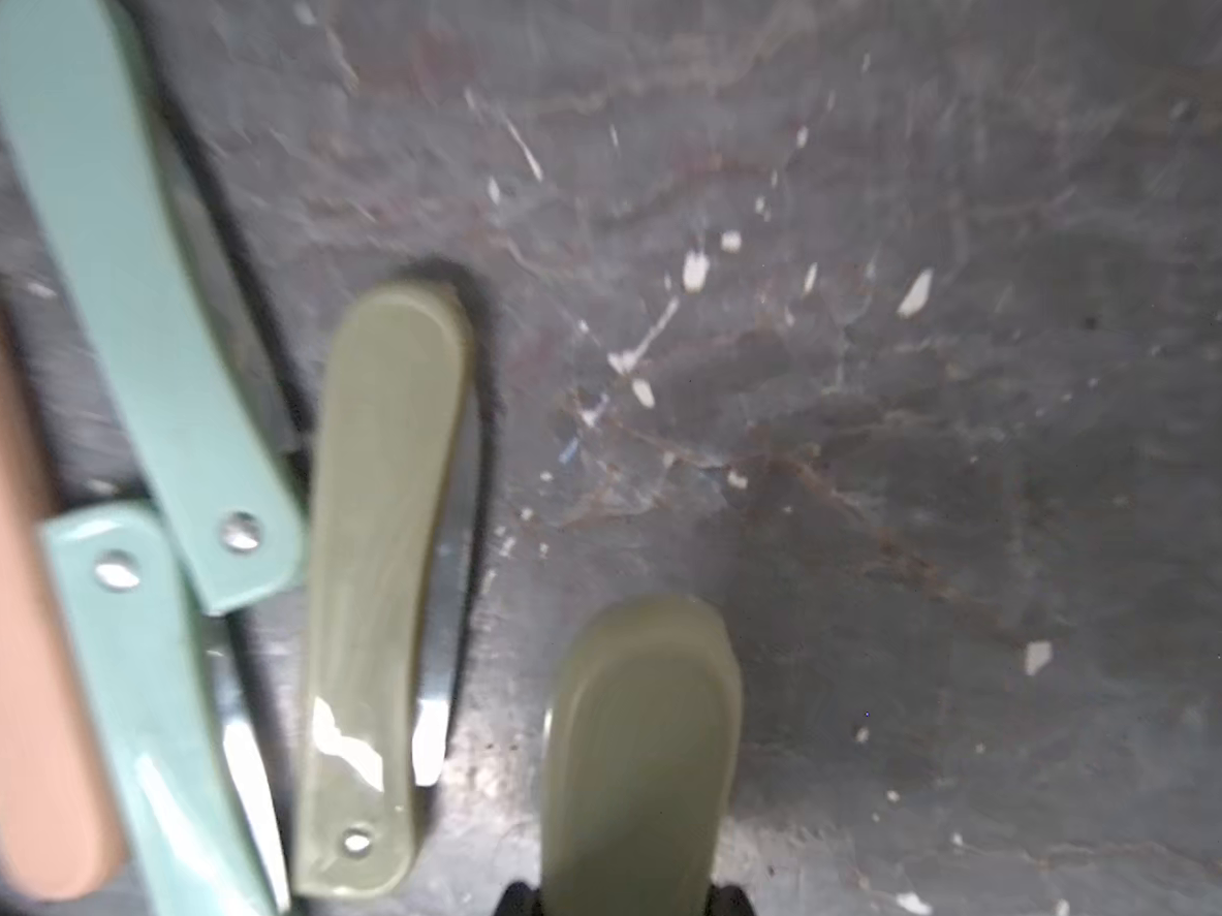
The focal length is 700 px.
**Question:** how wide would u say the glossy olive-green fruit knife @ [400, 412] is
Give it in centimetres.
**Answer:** 2.6

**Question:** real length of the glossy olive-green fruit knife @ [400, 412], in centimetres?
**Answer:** 9.9

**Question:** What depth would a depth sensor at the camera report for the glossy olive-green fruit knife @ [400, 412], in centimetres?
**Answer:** 11.3

